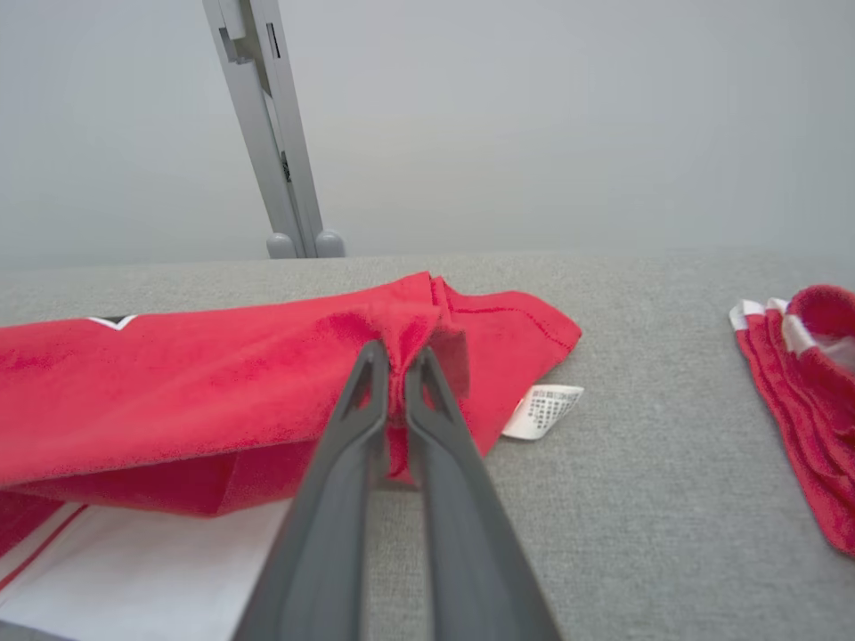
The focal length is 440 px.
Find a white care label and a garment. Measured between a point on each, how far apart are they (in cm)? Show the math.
White care label: pixel (545, 410), depth ≈ 20.0 cm
Garment: pixel (78, 382), depth ≈ 16.7 cm
Difference in the image plane ≈ 19.1 cm
Depth difference = 20.0 - 16.7 = 3.3 cm
Straight-line distance = sqrt(difference in the image plane^2 + depth difference^2) = sqrt(19.1^2 + 3.3^2) = 19.4 cm
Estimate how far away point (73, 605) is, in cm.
16.3
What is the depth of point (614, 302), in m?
0.28
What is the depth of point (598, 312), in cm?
26.9
